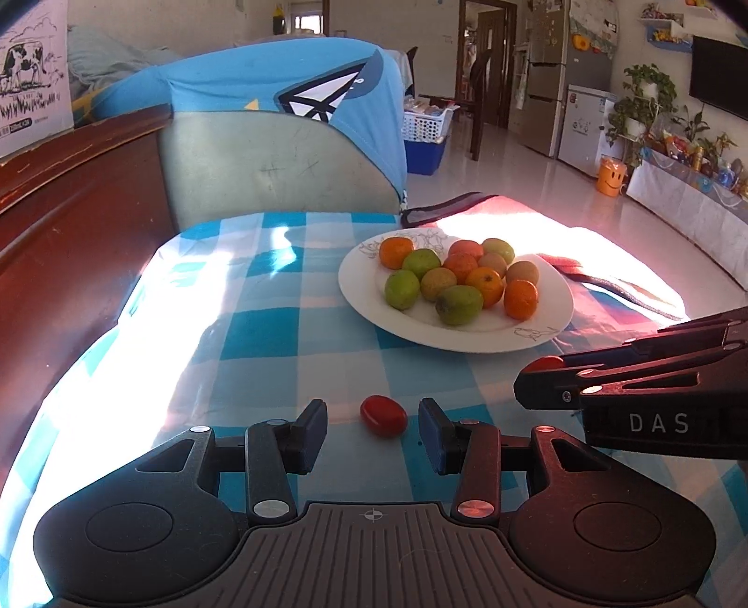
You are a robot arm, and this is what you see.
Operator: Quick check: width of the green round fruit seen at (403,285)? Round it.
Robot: 3 cm
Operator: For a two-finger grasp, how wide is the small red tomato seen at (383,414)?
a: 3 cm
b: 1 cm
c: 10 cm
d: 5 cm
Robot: a: 3 cm
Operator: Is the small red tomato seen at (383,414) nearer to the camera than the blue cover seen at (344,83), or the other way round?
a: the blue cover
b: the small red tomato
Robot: b: the small red tomato
